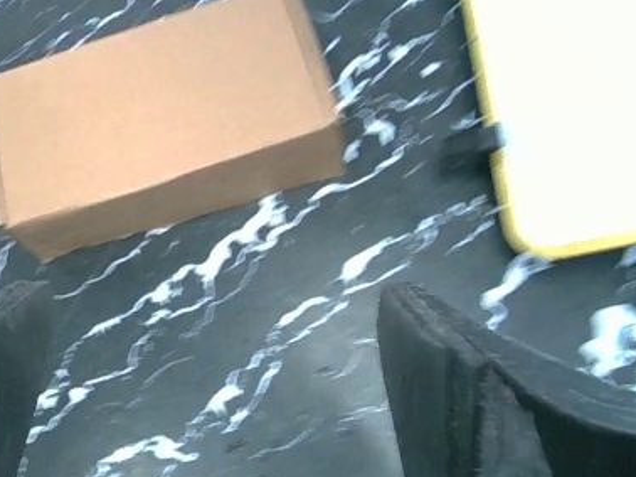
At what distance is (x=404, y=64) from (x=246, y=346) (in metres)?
0.185

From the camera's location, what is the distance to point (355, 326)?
0.350 meters

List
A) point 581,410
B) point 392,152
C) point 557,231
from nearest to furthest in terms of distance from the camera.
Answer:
point 581,410 < point 557,231 < point 392,152

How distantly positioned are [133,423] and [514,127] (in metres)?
0.247

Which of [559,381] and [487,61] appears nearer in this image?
[559,381]

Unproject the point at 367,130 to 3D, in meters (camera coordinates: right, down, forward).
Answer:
(0.027, -0.061, 0.380)

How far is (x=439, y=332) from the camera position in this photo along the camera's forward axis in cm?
12.3

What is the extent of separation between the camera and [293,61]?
336mm

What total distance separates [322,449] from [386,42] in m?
0.232

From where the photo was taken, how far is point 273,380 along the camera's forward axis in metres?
0.344

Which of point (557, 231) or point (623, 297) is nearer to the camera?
point (557, 231)

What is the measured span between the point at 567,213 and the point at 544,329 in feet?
0.205

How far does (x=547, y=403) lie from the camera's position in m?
0.082

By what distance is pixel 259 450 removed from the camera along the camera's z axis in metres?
0.334

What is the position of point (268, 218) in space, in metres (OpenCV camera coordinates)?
(-0.028, -0.011, 0.368)

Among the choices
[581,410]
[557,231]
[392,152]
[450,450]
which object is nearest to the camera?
[581,410]

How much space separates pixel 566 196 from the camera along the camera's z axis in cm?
32.4

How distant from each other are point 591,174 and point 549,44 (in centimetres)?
7.1

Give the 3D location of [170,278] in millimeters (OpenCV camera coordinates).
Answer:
(-82, 22, 360)

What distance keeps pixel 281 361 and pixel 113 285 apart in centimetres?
10.3

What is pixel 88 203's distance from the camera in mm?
321

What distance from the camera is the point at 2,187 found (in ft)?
1.059

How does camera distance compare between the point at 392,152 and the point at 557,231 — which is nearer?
the point at 557,231
